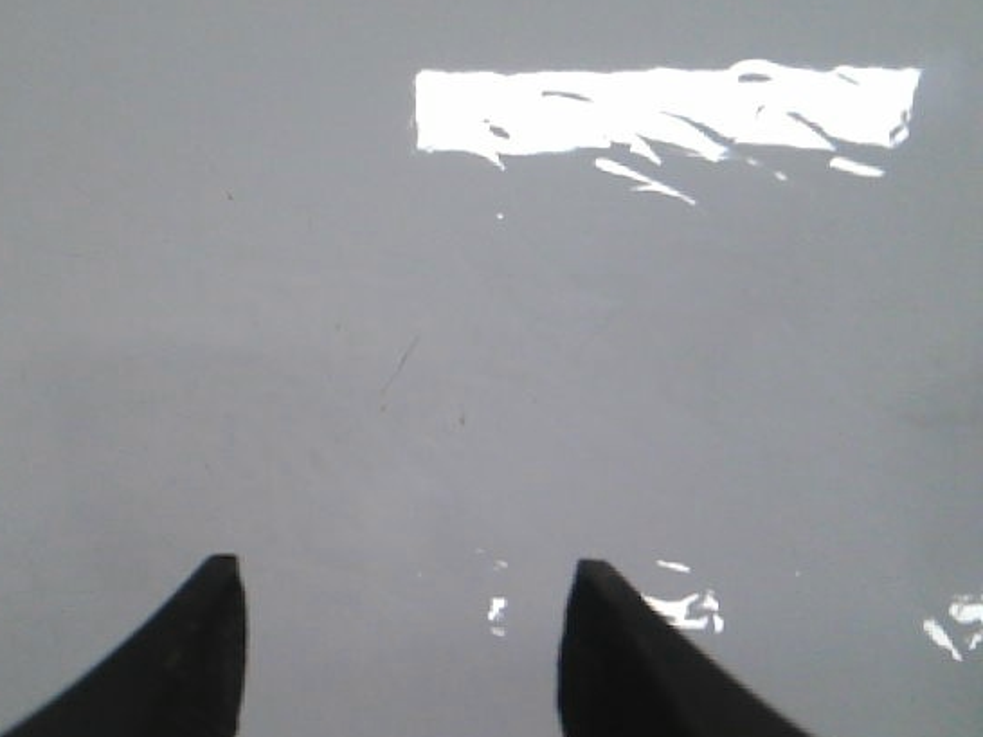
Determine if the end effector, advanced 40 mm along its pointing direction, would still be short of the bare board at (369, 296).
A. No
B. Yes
B. Yes
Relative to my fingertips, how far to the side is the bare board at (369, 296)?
left 7 mm
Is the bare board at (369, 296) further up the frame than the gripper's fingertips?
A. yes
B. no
A. yes
